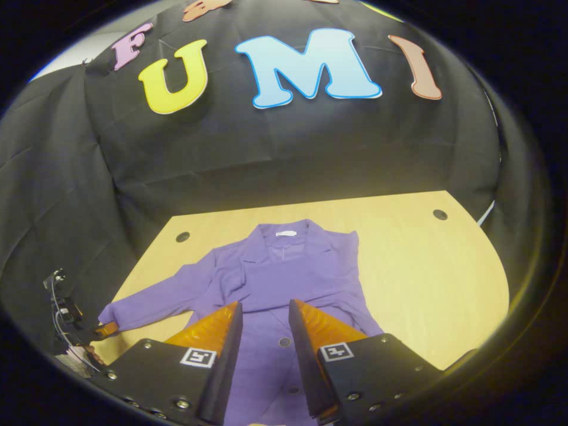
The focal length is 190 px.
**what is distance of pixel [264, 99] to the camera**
46.8 centimetres.

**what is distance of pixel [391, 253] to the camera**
39.8 centimetres.

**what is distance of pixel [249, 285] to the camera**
37.7 centimetres.

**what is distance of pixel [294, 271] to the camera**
39.5 centimetres.

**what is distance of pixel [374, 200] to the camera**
60.3 centimetres.

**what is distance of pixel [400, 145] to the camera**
49.4 centimetres.

